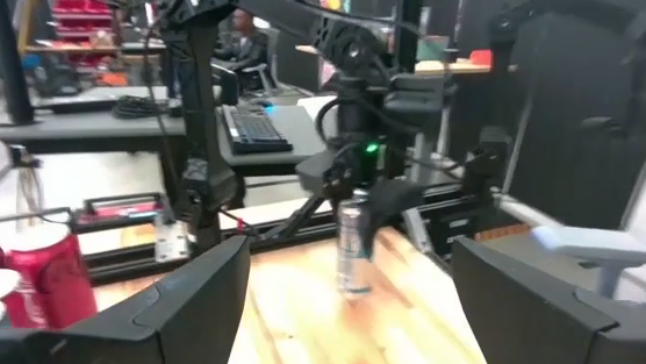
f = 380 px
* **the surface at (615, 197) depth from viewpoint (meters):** 2.185
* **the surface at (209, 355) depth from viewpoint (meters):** 0.076
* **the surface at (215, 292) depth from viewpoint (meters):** 0.077
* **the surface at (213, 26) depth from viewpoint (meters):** 0.508
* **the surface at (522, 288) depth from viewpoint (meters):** 0.074
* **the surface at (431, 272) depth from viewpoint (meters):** 0.633
